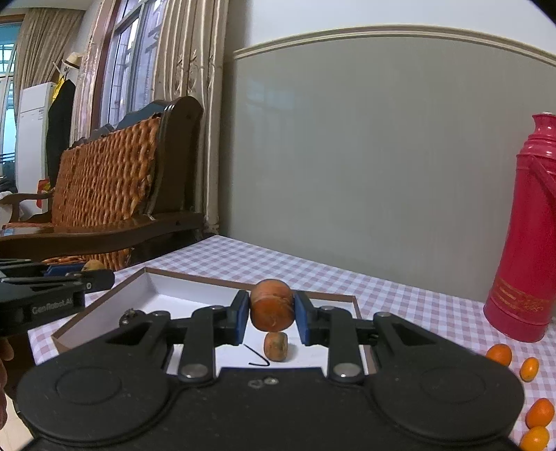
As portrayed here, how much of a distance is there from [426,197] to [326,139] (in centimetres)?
25.5

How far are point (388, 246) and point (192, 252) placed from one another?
445mm

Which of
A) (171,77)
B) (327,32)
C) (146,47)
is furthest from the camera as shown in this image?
(146,47)

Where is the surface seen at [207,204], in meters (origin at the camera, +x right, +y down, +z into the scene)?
(-0.185, -0.087, 0.724)

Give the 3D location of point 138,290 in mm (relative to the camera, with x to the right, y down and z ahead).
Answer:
(-208, 87, 358)

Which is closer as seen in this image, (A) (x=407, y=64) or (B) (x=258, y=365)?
(B) (x=258, y=365)

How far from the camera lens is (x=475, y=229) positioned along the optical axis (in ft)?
1.31

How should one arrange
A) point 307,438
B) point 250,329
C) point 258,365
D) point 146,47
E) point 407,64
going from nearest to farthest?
point 307,438
point 258,365
point 250,329
point 407,64
point 146,47

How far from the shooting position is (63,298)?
0.368ft

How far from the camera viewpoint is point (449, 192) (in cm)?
42.1

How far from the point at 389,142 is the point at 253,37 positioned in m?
0.52

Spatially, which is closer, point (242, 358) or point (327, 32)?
point (242, 358)

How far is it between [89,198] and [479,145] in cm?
127.6

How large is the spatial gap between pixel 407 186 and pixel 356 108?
201 millimetres

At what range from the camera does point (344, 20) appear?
0.46m

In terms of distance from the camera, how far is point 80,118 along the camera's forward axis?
1.37 m

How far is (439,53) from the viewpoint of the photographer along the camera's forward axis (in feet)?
1.16

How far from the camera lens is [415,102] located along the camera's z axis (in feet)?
1.37

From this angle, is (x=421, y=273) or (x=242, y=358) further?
(x=421, y=273)

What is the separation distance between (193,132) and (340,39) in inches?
18.37

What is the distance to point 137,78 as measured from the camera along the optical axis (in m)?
1.20

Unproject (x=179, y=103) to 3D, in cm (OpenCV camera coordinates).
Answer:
(-24.9, -35.5, 60.3)

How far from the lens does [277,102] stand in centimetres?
60.0
